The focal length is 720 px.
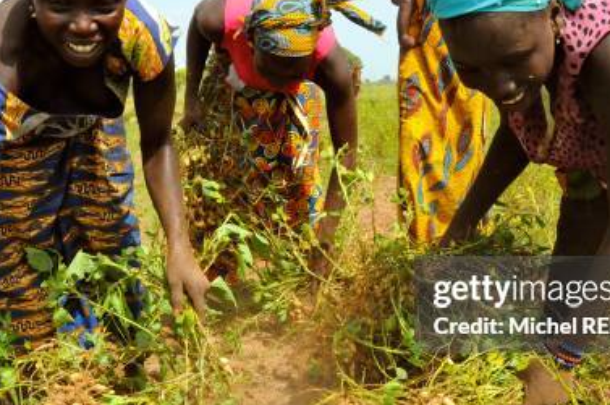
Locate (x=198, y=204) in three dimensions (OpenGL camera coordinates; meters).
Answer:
(-0.48, -0.01, -3.25)

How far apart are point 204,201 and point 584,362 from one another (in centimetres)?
184

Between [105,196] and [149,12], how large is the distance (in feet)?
2.09

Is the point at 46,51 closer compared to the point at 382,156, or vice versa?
the point at 46,51

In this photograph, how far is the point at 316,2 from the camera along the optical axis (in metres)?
2.88

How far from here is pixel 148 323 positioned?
6.73 feet

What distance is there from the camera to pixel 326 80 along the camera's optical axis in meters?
3.00

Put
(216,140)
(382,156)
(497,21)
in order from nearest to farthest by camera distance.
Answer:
(497,21), (216,140), (382,156)

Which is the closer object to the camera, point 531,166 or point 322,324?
point 322,324

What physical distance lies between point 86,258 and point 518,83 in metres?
1.21

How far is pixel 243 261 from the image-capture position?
209 centimetres

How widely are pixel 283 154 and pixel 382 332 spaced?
51.1 inches

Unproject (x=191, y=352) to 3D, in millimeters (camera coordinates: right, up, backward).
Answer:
(-297, -393, -1908)

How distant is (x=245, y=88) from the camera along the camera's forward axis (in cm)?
316

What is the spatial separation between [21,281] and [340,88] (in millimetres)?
1426

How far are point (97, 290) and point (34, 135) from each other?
19.2 inches

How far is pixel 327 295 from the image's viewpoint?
231 centimetres

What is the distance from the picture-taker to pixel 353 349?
7.01ft

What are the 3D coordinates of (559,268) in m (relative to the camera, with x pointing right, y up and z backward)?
(0.78, -0.20, -2.20)

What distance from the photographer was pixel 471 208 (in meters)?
2.27

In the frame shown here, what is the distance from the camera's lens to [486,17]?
1.48m

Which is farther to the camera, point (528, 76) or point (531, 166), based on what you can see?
point (531, 166)

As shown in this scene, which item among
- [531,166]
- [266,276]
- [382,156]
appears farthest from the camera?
[382,156]
